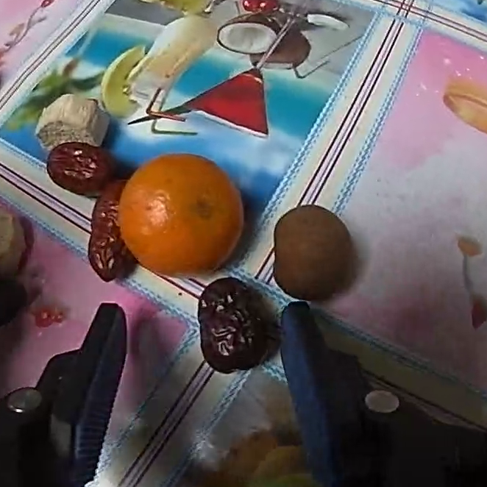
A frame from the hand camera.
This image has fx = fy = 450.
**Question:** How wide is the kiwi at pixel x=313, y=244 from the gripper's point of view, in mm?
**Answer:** roughly 21mm

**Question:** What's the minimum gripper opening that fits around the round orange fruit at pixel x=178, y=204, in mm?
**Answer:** roughly 33mm

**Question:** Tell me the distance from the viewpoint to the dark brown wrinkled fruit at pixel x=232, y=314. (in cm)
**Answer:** roughly 11.4cm

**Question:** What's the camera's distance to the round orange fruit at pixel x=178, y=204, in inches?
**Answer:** roughly 4.6in

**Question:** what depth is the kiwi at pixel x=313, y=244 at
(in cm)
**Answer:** roughly 11.4cm

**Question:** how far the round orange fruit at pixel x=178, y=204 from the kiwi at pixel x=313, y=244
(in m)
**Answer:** roughly 0.036m

